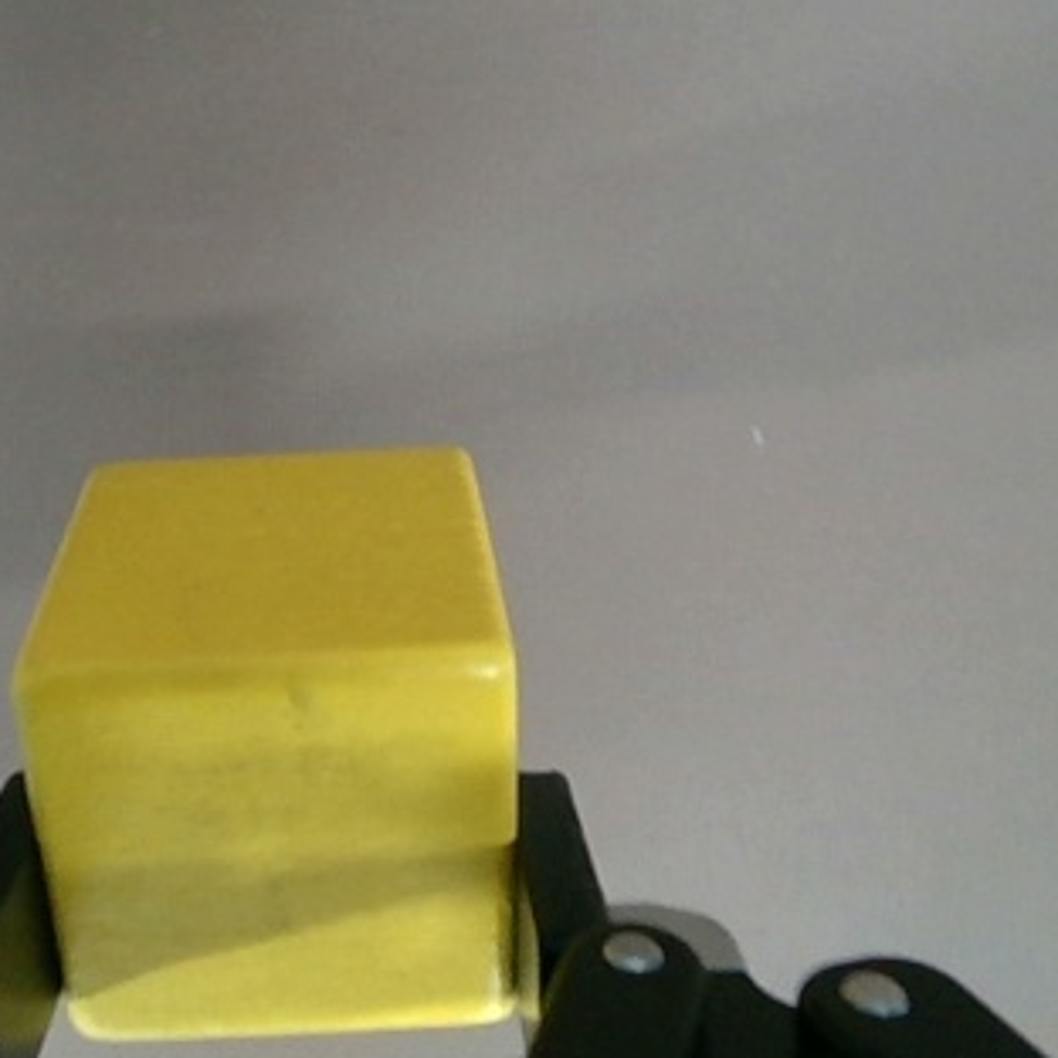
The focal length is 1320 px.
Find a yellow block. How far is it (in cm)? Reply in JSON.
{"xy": [266, 686], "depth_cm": 12.5}
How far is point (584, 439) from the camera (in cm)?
27.4
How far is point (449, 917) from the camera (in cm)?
13.4
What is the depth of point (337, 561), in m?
0.142
